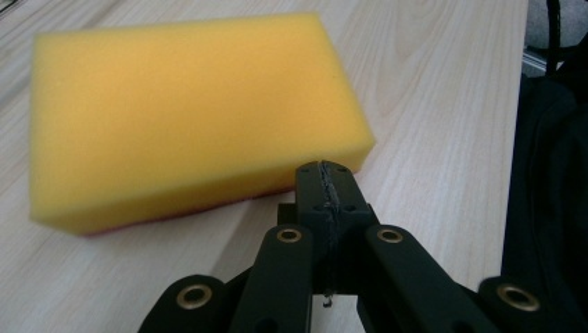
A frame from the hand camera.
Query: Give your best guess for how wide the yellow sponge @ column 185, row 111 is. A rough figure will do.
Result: around 7 cm
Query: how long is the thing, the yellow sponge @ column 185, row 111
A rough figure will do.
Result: around 11 cm
